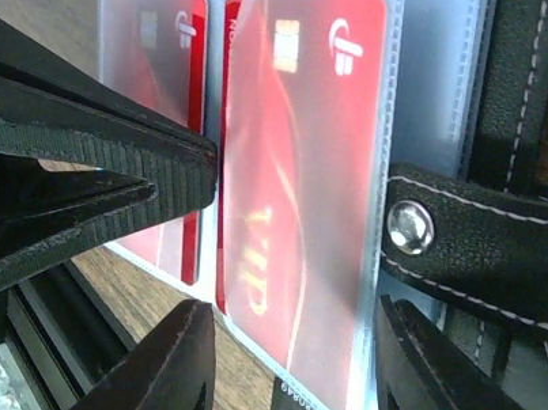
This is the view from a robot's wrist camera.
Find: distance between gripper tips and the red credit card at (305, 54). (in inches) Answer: 2 inches
